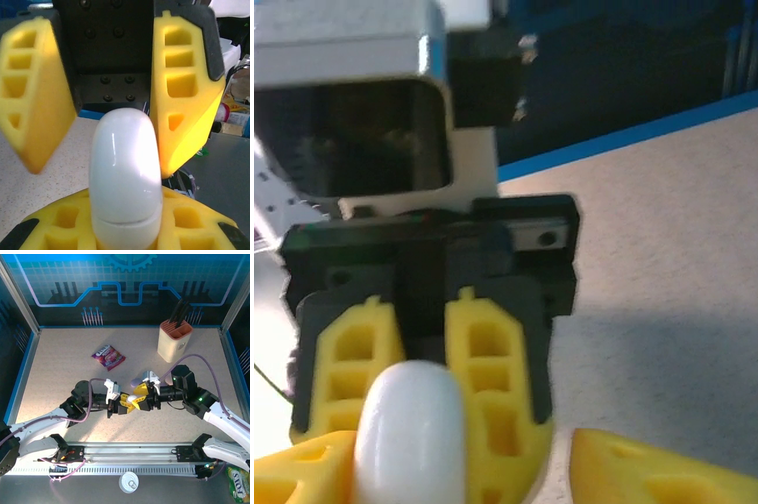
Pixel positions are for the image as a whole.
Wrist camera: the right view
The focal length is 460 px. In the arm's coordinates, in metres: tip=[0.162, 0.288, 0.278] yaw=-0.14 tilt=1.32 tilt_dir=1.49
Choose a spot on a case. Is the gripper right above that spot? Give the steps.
Case: pixel (410, 454)
Going straight down, the gripper lands at: (467, 453)
Error right in the picture ~ -0.006 m
Error up in the picture ~ -0.008 m
Picture right, in the arm's axes = (cos(yaw), sin(yaw)) = (cos(-0.14), sin(-0.14)) = (0.990, -0.140)
Picture up, in the arm's axes = (-sin(yaw), cos(yaw)) = (0.140, 0.990)
Move = error right * picture right + error up * picture up = -0.006 * (0.990, -0.140) + (-0.008) * (0.140, 0.990) = (-0.007, -0.007) m
Target = tip + move = (0.162, 0.288) + (-0.007, -0.007) = (0.155, 0.281) m
Length of the move = sqrt((-0.007)**2 + (-0.007)**2) = 0.010 m
Lined up (within 0.02 m)? 0.010 < 0.02, so yes
